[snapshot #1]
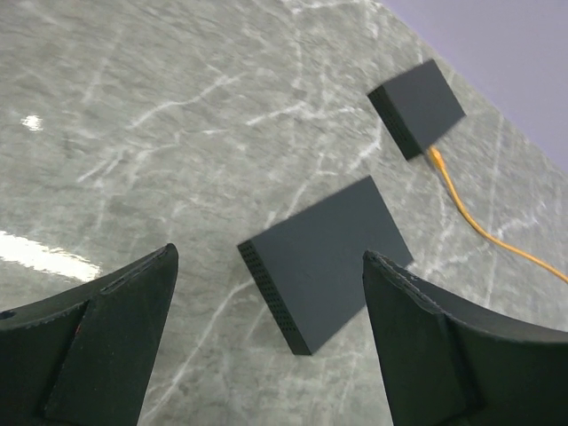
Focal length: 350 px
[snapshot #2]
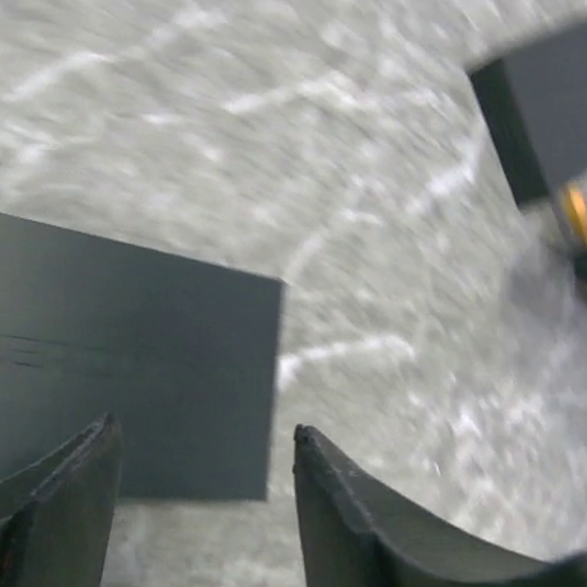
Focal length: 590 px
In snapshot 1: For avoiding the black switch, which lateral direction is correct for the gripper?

Left

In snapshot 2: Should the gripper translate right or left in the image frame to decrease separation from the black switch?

Right

